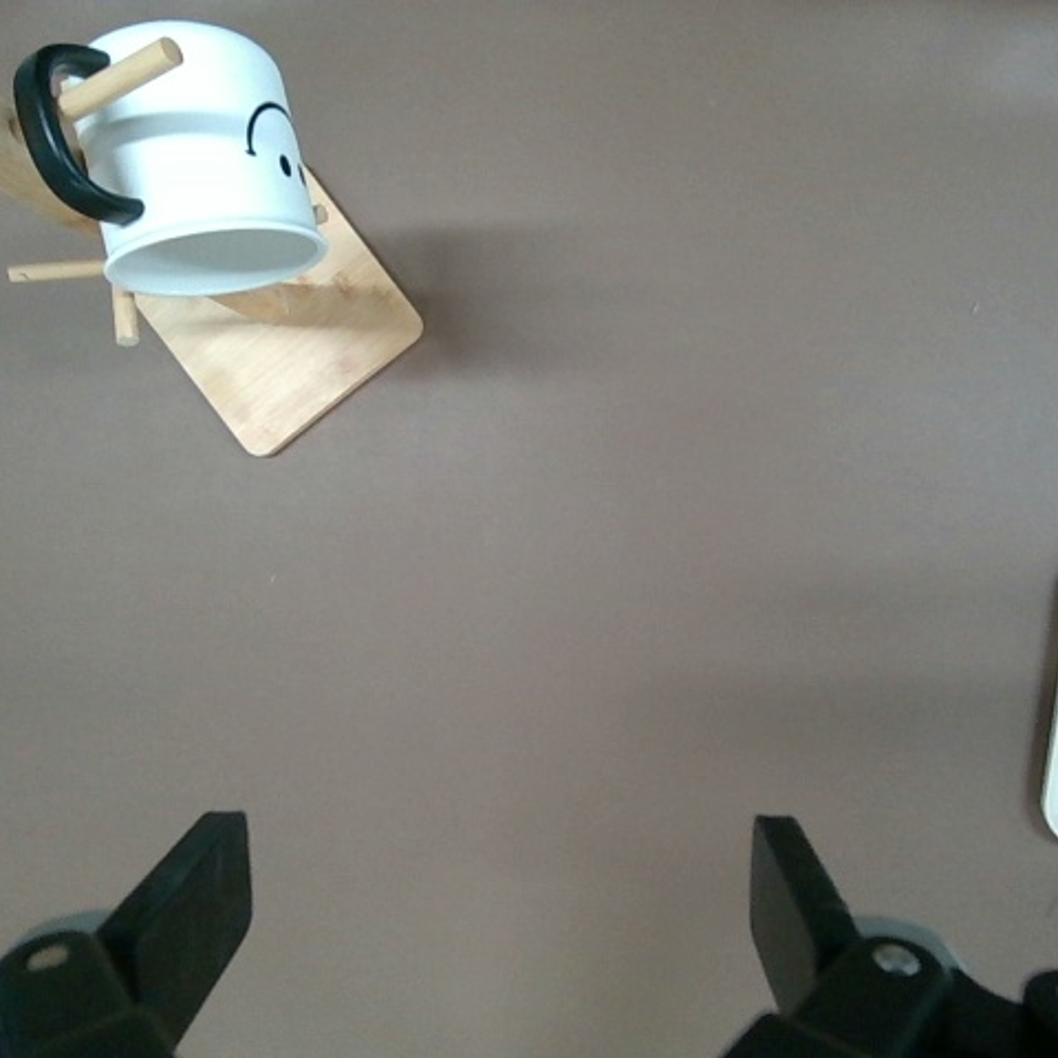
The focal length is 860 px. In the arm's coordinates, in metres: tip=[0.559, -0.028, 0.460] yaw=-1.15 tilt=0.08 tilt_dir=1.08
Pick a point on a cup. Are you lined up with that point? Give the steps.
Cup: at (190, 186)
Spot straight below the gripper: (572, 606)
Gap right in the image: about -0.136 m
Gap up in the image: about 0.197 m
Image right, in the arm's axes = (cos(yaw), sin(yaw)) = (cos(-1.15), sin(-1.15)) = (0.408, -0.913)
Image up, in the arm's axes = (-sin(yaw), cos(yaw)) = (0.913, 0.408)
Move = gap right * image right + gap up * image up = -0.136 * (0.408, -0.913) + 0.197 * (0.913, 0.408) = (0.124, 0.205) m
Target = tip + move = (0.559, -0.028) + (0.124, 0.205) = (0.683, 0.177) m
Length of the move = sqrt(0.124^2 + 0.205^2) = 0.240 m
Lined up (within 0.02 m)? 0.240 >= 0.02, so no
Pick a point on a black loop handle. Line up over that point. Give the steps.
Black loop handle: at (54, 60)
Spot straight below the gripper: (572, 606)
Gap right in the image: about -0.171 m
Gap up in the image: about 0.232 m
Image right, in the arm's axes = (cos(yaw), sin(yaw)) = (cos(-1.15), sin(-1.15)) = (0.408, -0.913)
Image up, in the arm's axes = (-sin(yaw), cos(yaw)) = (0.913, 0.408)
Move = gap right * image right + gap up * image up = -0.171 * (0.408, -0.913) + 0.232 * (0.913, 0.408) = (0.142, 0.251) m
Target = tip + move = (0.559, -0.028) + (0.142, 0.251) = (0.701, 0.223) m
Length of the move = sqrt(0.142^2 + 0.251^2) = 0.288 m
Lined up to begin with (within 0.02 m)? 0.288 >= 0.02, so no
